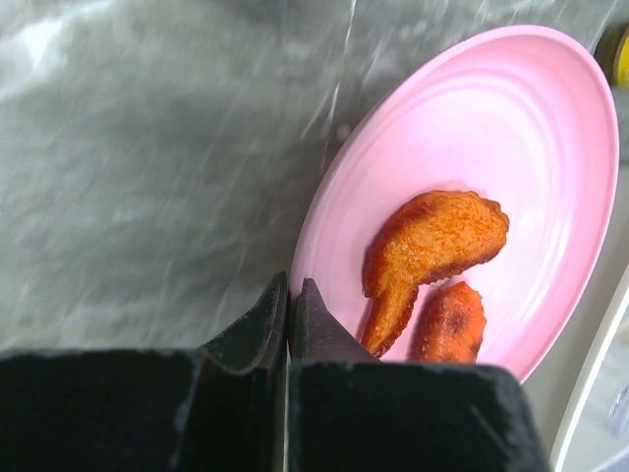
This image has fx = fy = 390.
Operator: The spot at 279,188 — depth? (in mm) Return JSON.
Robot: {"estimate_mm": 179}
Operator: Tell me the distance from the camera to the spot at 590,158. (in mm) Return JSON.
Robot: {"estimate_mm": 196}
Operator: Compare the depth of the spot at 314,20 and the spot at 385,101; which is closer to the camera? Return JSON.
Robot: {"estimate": "spot at 385,101"}
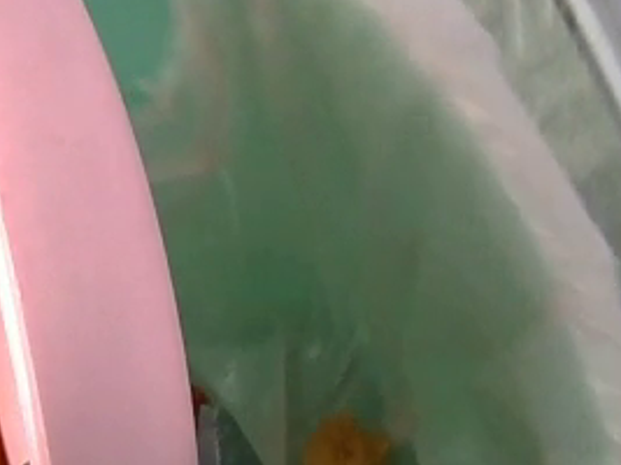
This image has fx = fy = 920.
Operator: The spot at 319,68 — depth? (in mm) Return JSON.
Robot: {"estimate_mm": 265}
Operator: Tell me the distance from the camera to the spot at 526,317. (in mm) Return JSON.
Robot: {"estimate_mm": 212}
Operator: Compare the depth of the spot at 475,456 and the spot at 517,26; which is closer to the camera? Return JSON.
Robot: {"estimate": "spot at 475,456"}
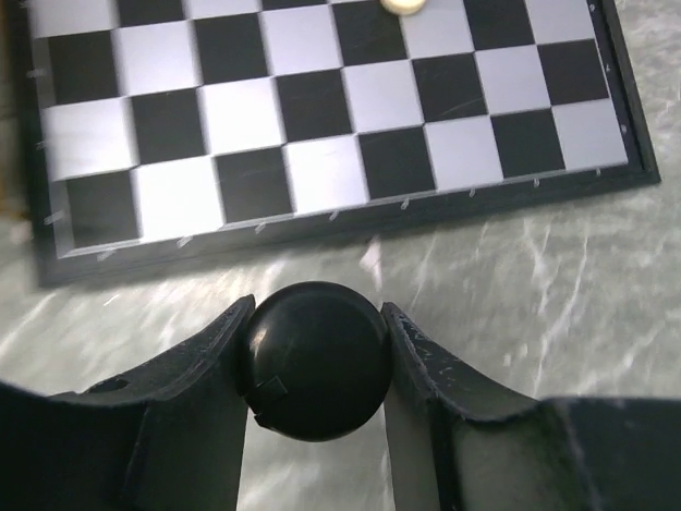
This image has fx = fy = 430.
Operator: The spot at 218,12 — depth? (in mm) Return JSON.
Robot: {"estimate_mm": 214}
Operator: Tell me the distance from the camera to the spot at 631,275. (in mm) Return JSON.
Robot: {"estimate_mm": 240}
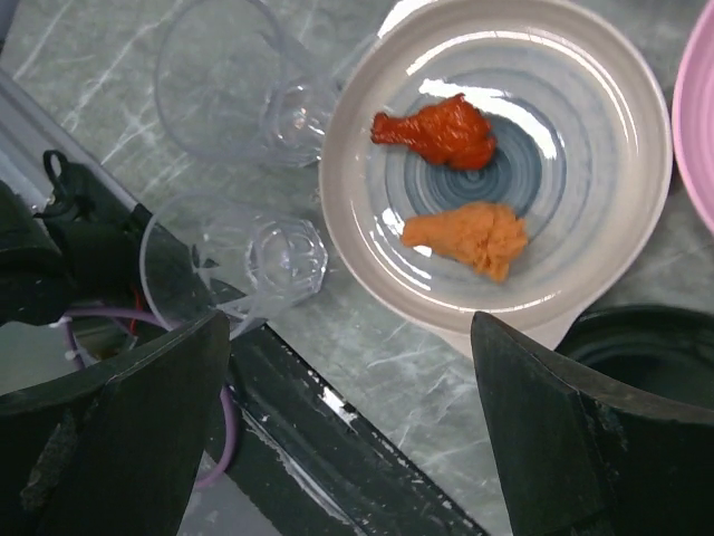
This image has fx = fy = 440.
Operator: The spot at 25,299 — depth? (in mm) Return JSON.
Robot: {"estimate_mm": 263}
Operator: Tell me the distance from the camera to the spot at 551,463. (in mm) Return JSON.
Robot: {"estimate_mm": 84}
